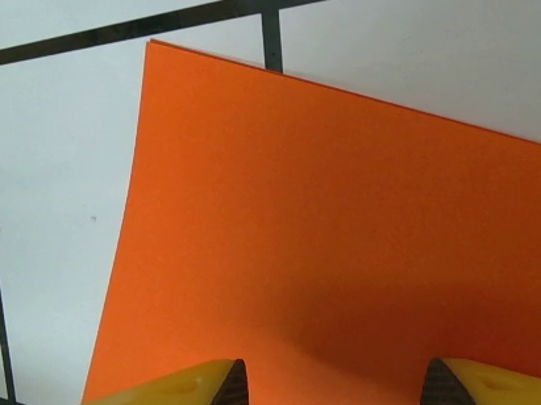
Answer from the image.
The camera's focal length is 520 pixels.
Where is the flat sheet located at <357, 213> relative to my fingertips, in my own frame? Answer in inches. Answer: right 0.1 in, up 1.0 in, forward 0.6 in
